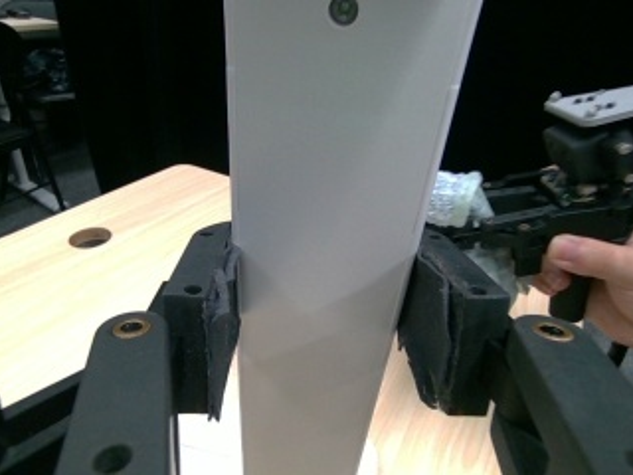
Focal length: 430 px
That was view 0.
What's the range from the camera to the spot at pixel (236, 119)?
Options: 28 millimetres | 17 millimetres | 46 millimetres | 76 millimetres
76 millimetres
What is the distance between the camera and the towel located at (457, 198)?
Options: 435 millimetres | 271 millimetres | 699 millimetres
271 millimetres
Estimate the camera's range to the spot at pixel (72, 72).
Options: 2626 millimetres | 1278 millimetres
1278 millimetres
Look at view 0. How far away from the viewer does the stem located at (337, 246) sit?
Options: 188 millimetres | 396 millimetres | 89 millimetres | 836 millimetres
89 millimetres
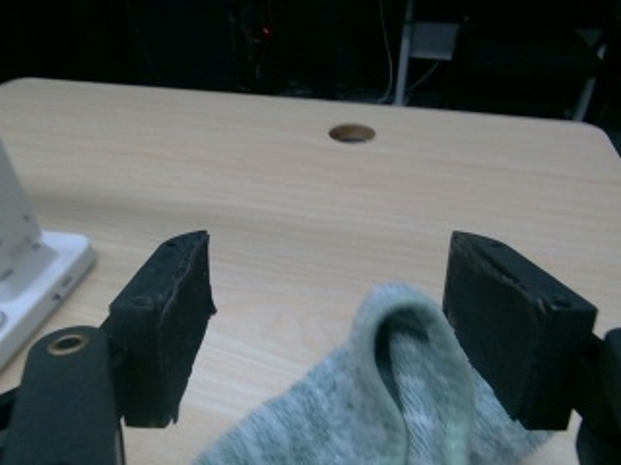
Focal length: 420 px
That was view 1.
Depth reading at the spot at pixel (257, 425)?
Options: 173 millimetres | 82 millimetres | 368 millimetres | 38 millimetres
173 millimetres
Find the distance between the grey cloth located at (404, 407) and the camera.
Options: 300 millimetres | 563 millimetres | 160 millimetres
160 millimetres
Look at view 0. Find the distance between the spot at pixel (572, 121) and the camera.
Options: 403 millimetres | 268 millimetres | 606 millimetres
268 millimetres
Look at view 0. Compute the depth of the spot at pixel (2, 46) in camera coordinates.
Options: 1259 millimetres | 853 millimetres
1259 millimetres
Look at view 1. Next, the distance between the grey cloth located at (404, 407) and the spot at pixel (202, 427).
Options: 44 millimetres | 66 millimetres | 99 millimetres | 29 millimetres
99 millimetres
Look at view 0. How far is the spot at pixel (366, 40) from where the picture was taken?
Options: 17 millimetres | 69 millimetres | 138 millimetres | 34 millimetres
69 millimetres
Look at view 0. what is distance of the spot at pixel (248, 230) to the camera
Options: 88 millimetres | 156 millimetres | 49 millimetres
88 millimetres
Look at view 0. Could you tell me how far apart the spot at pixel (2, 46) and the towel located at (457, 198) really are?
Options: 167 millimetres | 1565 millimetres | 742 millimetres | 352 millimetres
1565 millimetres
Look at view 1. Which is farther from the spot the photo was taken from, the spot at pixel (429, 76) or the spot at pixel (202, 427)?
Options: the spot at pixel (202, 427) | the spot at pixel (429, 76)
the spot at pixel (429, 76)
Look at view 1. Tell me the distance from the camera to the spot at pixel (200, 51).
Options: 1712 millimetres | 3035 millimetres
1712 millimetres
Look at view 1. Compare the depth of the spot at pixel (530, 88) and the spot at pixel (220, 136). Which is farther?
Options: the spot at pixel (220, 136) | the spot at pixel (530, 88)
the spot at pixel (530, 88)
